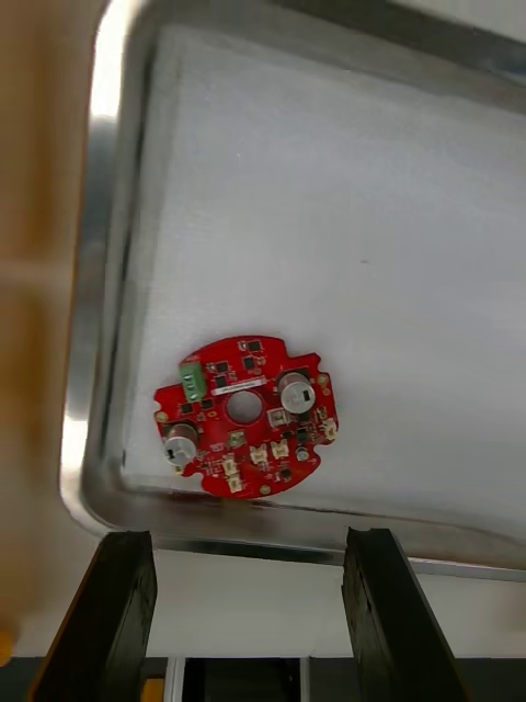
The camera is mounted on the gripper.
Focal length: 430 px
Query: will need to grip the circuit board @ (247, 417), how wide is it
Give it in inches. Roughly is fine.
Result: Roughly 4 in.
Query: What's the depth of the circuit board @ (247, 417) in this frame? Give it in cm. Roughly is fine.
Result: Its depth is about 22 cm.
